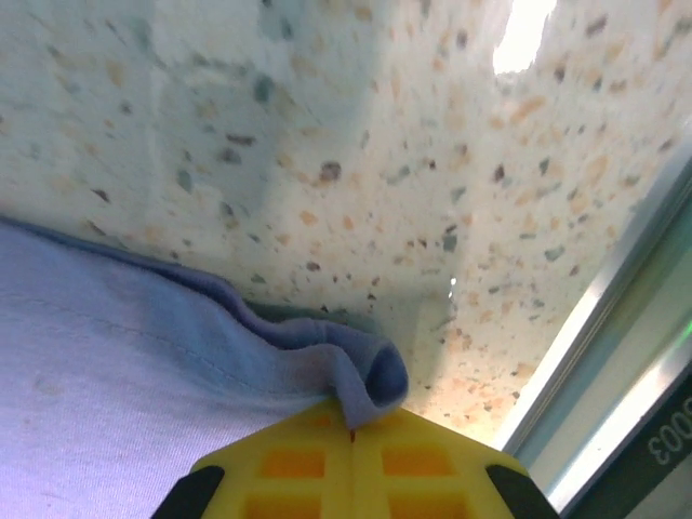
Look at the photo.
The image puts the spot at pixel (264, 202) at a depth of 7.0 cm.
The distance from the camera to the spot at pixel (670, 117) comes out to 6.3 cm.
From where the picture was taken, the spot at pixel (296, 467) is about 7.1 cm away.
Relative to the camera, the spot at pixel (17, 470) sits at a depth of 10.1 cm.
